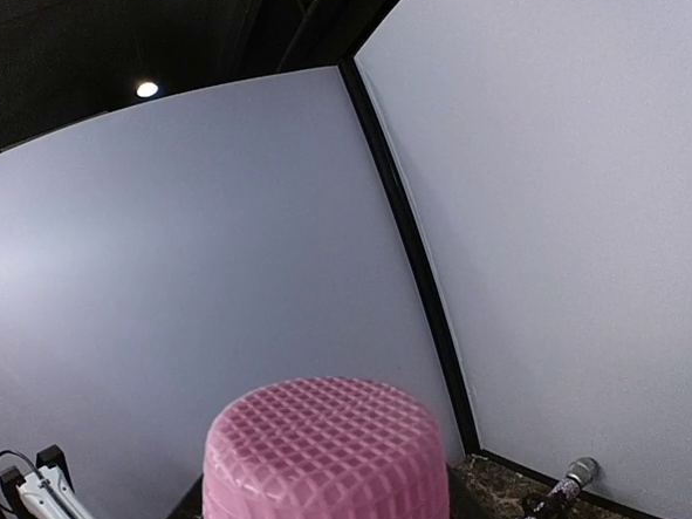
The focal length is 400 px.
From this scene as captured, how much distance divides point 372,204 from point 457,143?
0.238 meters

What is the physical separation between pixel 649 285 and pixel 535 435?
1.323ft

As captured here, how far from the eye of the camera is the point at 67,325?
1.882 feet

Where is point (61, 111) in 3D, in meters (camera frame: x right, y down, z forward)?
(-2.591, -1.373, 2.864)

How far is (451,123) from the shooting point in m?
0.645

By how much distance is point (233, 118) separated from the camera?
72.2 centimetres

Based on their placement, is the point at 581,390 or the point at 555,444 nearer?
the point at 581,390

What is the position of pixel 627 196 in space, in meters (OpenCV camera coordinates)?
(0.345, -0.078, 0.406)

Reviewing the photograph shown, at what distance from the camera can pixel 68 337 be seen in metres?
0.572

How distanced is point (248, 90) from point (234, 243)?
1.013 feet

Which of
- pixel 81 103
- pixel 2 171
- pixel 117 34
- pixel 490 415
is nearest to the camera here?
pixel 2 171

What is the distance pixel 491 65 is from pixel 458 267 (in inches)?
15.11

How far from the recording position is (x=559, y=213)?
0.512m

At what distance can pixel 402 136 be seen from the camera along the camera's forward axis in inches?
30.56

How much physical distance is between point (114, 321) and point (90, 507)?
37.3cm

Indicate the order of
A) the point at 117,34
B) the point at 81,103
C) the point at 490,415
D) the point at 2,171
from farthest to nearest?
the point at 81,103
the point at 117,34
the point at 490,415
the point at 2,171

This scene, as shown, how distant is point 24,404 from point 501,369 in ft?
2.953

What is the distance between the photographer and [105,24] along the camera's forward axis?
227.0cm

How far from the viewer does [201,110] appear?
69.8 cm

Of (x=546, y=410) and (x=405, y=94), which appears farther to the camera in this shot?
(x=405, y=94)

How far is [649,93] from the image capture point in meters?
0.334

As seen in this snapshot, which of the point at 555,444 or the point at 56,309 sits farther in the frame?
the point at 555,444

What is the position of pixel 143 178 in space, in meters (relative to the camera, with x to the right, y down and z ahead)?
(-0.362, -0.147, 0.648)
